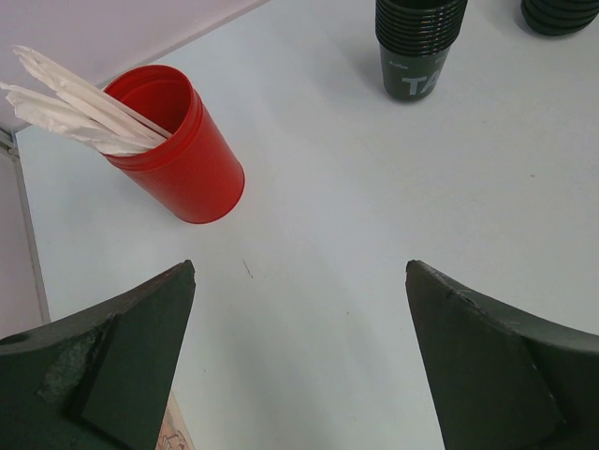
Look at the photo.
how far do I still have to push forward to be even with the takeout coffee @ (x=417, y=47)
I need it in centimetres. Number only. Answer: 29.4
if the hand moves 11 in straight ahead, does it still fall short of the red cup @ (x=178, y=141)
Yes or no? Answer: No
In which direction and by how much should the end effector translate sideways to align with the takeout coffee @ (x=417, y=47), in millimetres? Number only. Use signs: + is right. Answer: 120
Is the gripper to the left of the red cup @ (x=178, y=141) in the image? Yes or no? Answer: No
